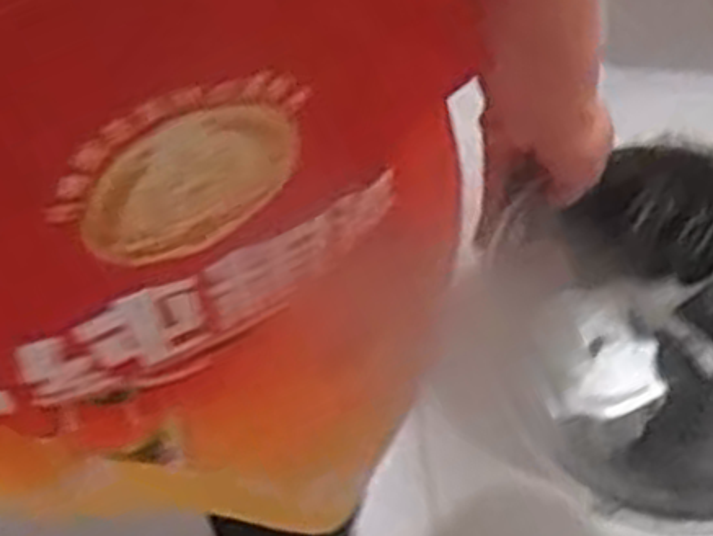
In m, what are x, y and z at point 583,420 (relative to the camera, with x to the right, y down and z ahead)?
(0.178, 0.120, 0.943)

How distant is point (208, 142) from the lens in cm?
31.7

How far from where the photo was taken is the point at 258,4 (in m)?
0.29

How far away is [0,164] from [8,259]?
35mm

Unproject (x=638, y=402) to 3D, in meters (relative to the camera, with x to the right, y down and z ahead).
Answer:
(0.212, 0.101, 0.903)

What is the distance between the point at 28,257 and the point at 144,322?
7.7 cm

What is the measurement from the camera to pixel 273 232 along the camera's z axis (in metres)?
0.38

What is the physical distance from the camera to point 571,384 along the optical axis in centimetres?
90.5

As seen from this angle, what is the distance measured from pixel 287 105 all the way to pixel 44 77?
0.225 ft

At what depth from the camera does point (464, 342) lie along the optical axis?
2.953 ft

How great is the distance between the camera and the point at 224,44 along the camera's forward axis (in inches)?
11.60

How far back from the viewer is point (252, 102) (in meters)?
0.31

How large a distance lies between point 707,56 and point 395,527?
749mm

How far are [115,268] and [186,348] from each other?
0.295ft

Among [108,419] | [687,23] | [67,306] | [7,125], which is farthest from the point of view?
[687,23]

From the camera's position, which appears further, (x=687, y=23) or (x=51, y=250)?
(x=687, y=23)

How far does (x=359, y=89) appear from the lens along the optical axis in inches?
13.09

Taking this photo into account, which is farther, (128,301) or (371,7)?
(128,301)

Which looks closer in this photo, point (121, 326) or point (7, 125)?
point (7, 125)

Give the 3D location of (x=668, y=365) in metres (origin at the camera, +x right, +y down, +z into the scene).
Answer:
(0.241, 0.075, 0.930)

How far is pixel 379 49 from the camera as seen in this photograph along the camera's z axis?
0.32 metres

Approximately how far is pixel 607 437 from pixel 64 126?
0.72 m

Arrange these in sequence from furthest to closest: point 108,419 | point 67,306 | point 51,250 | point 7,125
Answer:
point 108,419
point 67,306
point 51,250
point 7,125
